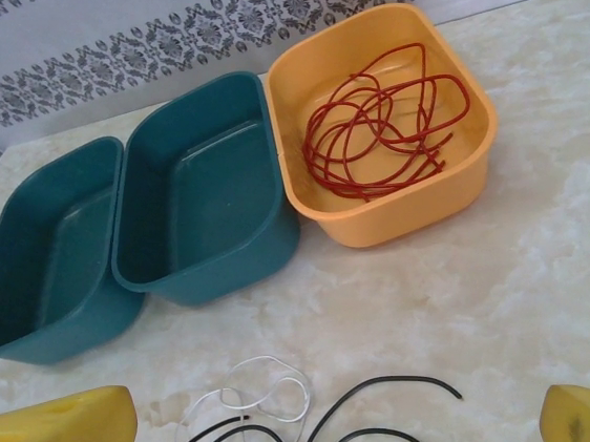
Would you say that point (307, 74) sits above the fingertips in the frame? Yes.
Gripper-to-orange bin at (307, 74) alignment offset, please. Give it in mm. Left 30 millimeters; up 52 millimeters.
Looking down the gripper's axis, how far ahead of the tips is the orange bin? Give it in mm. 411 millimeters.
